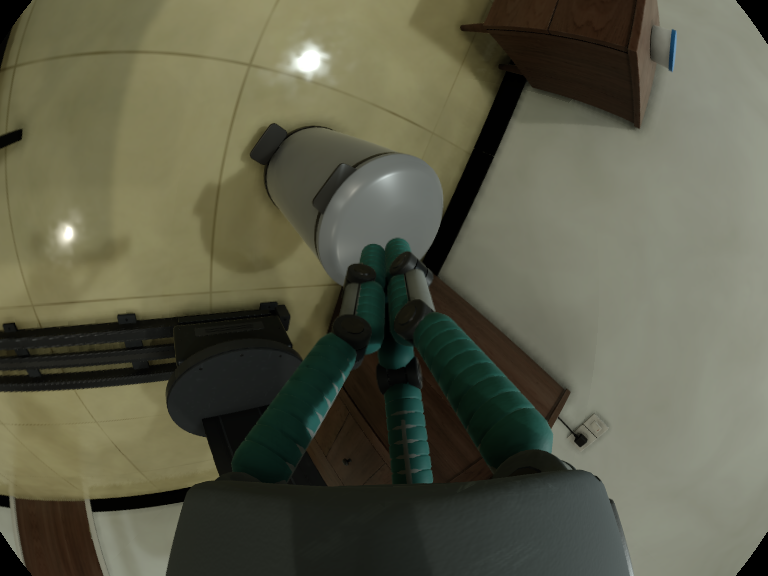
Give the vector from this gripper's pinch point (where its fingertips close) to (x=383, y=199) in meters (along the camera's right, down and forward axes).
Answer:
(-0.003, -0.110, 0.204)

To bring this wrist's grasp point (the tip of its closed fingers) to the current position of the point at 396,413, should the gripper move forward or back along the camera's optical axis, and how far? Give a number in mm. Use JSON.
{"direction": "back", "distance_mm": 66}

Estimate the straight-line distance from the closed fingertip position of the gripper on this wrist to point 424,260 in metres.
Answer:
1.030

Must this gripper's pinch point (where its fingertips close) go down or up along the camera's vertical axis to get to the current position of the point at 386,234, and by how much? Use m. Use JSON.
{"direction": "up", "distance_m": 0.066}

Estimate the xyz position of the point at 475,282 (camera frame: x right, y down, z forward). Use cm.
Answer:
(34.9, -2.1, 100.6)

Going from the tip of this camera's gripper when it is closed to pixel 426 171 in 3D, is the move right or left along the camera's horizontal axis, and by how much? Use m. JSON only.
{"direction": "right", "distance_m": 0.064}

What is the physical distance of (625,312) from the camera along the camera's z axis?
0.593 meters

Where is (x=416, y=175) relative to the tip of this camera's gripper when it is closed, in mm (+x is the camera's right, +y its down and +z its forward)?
(46, -154, 218)

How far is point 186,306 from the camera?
645 mm

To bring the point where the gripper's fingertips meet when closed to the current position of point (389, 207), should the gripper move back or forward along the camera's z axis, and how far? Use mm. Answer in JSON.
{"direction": "forward", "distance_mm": 214}

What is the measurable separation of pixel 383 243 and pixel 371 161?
0.125 meters

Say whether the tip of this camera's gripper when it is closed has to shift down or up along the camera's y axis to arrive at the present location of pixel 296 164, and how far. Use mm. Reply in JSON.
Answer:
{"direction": "up", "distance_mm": 213}

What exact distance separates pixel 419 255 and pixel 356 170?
212 millimetres

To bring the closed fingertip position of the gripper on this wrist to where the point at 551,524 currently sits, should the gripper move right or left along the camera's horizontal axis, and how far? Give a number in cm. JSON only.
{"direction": "right", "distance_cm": 1.6}

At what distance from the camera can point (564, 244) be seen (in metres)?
0.738

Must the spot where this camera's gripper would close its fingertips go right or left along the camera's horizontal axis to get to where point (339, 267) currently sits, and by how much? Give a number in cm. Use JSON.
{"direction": "left", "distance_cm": 7.0}

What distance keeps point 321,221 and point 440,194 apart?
212mm

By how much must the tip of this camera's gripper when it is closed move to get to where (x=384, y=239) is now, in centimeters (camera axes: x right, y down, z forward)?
(-0.1, -5.9, 24.2)

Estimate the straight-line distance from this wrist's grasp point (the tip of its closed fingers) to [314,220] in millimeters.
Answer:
256

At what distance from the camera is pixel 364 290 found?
12.4cm
